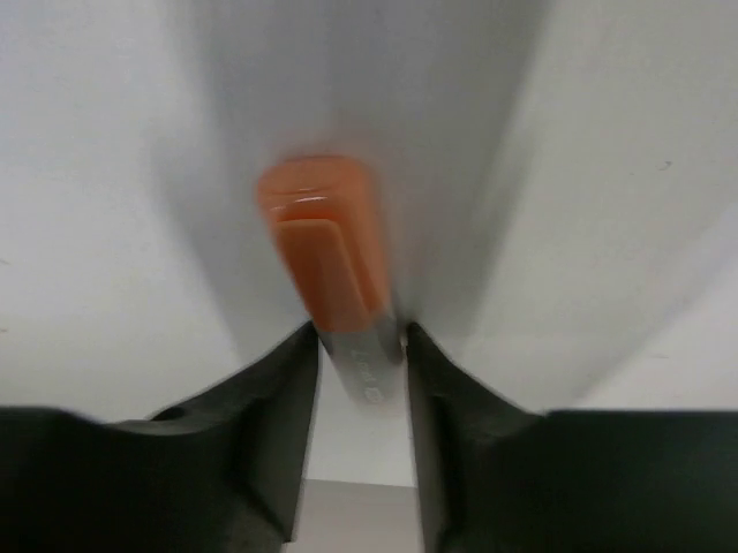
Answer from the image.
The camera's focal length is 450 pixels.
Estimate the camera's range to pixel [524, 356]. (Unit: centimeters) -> 15.4 centimeters
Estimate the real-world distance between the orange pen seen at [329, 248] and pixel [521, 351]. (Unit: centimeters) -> 8.7 centimeters
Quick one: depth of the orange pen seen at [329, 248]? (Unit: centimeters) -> 9.5 centimeters
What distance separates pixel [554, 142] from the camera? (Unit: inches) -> 3.5 inches
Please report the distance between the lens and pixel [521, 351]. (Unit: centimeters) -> 15.2 centimeters
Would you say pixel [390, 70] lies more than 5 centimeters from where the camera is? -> Yes
